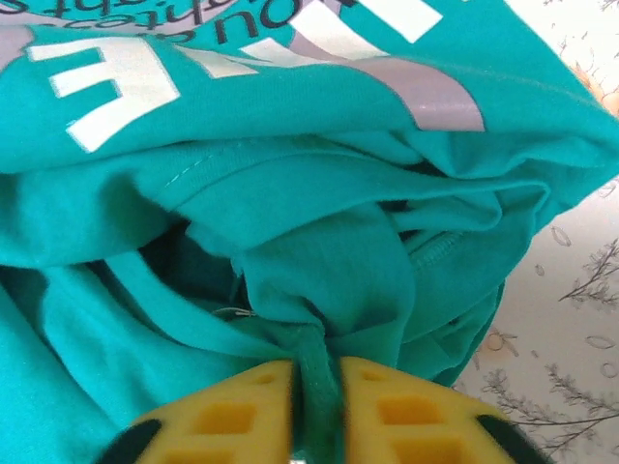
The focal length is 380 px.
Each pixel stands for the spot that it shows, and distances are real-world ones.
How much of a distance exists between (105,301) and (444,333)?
10.3 centimetres

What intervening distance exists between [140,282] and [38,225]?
0.03 meters

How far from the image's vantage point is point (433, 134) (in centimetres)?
9.2

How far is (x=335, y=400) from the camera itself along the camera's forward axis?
0.08 metres

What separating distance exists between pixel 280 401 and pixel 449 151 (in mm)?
69

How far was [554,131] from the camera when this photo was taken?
87 mm

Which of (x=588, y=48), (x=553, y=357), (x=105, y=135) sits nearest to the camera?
(x=105, y=135)

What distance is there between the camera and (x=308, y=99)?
81mm

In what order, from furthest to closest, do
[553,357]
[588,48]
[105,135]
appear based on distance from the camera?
[588,48], [553,357], [105,135]

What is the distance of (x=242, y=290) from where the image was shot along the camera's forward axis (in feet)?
0.34

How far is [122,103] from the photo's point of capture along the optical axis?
81mm

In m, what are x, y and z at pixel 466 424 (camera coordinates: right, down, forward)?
(0.025, 0.032, 0.061)

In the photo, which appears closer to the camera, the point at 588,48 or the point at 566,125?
the point at 566,125

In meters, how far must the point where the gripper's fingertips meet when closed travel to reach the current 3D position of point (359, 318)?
0.02

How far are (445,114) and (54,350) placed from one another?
0.12m

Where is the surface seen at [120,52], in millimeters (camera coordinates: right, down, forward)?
(-45, -42, 88)

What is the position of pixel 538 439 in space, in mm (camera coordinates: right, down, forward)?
(89, 82, 147)

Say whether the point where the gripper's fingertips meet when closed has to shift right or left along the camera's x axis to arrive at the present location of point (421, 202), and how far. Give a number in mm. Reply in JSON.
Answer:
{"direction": "right", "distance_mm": 29}

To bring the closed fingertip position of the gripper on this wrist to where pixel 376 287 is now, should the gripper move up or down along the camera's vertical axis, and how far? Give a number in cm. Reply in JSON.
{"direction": "up", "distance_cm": 2.1}

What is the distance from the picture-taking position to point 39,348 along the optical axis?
3.95 inches

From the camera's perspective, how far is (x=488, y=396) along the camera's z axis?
14.9 centimetres

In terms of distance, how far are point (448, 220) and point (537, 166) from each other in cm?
2.8

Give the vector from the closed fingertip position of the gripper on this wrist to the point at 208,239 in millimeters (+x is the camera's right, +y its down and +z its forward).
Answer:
(-27, -34, 2)

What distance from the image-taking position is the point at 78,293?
0.309 ft

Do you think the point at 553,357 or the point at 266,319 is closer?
the point at 266,319
